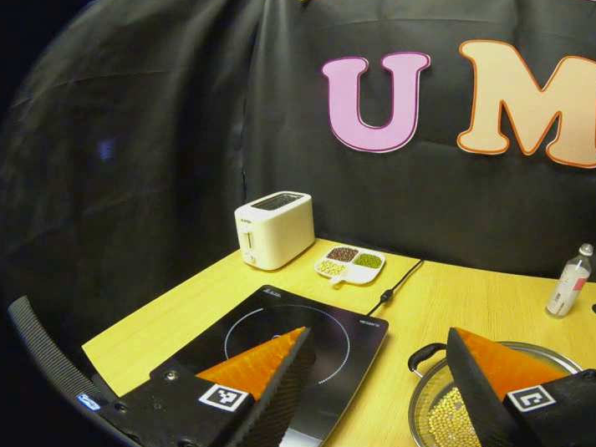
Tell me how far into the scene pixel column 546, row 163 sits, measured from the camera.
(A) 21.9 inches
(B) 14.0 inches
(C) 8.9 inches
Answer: (B) 14.0 inches
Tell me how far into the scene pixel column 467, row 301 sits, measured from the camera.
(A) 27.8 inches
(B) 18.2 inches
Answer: (B) 18.2 inches
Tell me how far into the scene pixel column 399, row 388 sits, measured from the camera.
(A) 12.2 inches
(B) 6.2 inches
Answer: (A) 12.2 inches
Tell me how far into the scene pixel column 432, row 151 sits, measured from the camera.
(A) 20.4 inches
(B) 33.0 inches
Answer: (A) 20.4 inches
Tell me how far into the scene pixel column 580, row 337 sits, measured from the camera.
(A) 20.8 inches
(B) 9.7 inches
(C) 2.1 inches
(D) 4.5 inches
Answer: (B) 9.7 inches
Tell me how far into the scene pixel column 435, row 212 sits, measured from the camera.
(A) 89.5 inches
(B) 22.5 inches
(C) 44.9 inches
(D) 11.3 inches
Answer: (B) 22.5 inches
